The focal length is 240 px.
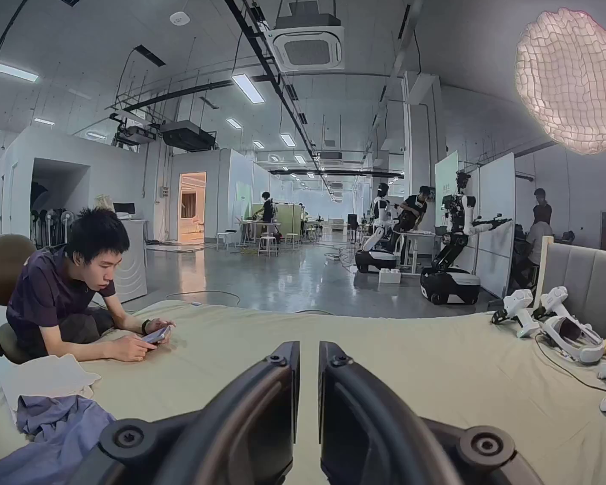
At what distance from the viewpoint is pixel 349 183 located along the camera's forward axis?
6790mm

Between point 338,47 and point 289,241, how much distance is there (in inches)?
195.32

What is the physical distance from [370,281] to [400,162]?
4.804m

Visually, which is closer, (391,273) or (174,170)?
(391,273)

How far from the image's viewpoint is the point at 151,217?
6.154 m

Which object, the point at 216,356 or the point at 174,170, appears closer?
the point at 216,356

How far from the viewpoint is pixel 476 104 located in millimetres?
4916

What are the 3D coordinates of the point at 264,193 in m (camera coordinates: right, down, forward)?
(-1.147, -1.437, 6.979)

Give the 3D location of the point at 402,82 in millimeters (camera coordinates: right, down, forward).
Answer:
(2547, -4198, 5085)

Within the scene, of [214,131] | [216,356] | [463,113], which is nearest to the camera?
[216,356]

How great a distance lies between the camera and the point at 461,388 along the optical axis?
454 mm

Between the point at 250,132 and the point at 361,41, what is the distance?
4465 millimetres

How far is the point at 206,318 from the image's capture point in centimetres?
90.4

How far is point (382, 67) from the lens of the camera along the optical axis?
15.442 feet

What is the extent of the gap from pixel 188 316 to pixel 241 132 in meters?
7.483

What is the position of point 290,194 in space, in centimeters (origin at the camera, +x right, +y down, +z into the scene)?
(-39.3, -147.0, 724.7)

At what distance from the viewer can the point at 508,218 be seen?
200.9 cm

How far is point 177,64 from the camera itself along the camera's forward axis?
434.9 cm

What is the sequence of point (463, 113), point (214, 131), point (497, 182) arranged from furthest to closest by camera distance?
point (214, 131), point (463, 113), point (497, 182)

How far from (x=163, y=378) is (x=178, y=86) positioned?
706.1 centimetres

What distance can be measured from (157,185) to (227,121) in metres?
2.938

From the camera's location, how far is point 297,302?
2572 millimetres
